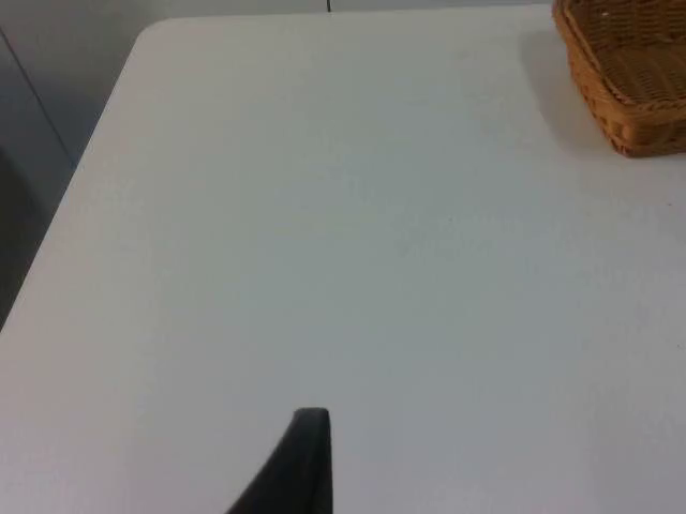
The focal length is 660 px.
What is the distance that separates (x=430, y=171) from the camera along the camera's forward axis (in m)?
0.585

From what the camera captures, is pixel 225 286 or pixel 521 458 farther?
pixel 225 286

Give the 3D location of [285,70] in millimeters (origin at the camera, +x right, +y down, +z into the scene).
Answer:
(-65, -212, 703)

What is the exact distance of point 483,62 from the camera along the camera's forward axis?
0.685 m

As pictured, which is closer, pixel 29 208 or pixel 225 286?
pixel 225 286

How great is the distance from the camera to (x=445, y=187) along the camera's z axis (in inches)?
22.45

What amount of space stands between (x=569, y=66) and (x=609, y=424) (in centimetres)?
39.6

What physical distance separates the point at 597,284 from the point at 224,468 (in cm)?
29.7

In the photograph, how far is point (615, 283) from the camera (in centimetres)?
49.2

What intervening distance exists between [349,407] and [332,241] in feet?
0.500

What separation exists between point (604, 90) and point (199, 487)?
43.5cm

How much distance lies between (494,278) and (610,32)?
31.1 centimetres

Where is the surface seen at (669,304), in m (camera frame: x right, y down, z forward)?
(0.232, 0.026, 0.477)

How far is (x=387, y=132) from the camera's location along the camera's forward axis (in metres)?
0.624

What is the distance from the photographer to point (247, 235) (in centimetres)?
55.0

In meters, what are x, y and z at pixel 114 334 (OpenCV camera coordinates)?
(-0.173, 0.049, 0.492)

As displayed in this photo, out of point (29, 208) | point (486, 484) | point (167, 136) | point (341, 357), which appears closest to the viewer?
point (486, 484)

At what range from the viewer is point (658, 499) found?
389 millimetres

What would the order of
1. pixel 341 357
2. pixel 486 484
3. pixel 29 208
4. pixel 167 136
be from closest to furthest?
1. pixel 486 484
2. pixel 341 357
3. pixel 167 136
4. pixel 29 208

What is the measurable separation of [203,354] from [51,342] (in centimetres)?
11.6

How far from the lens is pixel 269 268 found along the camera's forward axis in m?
0.524

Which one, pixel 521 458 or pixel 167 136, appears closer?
pixel 521 458

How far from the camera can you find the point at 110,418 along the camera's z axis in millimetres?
447
